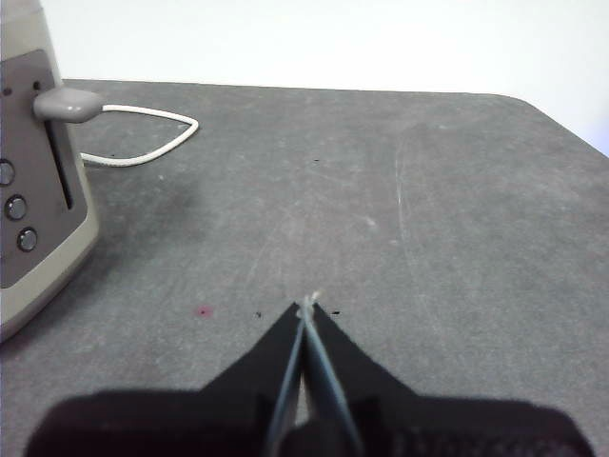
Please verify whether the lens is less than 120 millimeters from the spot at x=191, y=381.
No
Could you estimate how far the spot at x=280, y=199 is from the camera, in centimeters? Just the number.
42.1
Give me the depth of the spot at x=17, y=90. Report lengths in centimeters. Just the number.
22.3
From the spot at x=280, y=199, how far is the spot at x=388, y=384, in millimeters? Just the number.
344
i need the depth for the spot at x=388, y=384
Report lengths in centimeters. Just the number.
8.4
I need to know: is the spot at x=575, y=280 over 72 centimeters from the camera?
No
